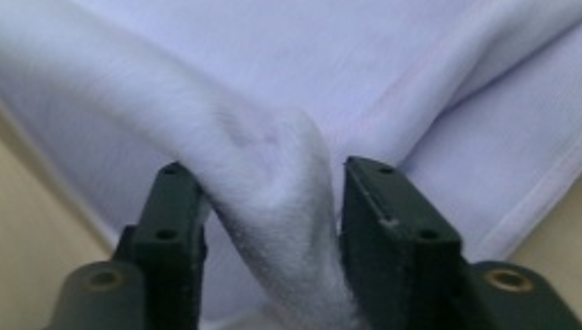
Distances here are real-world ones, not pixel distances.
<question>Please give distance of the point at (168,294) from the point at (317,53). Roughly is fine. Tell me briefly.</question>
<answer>Roughly 126 millimeters.</answer>
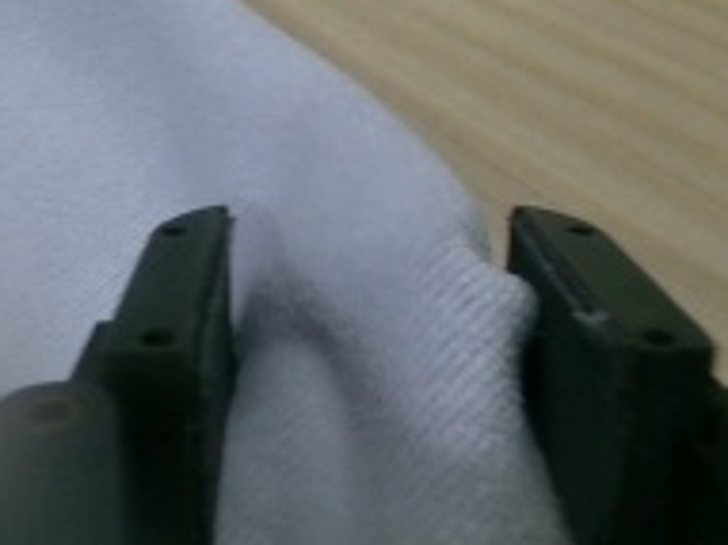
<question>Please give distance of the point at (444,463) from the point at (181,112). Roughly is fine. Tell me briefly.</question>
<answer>Roughly 70 millimeters.</answer>
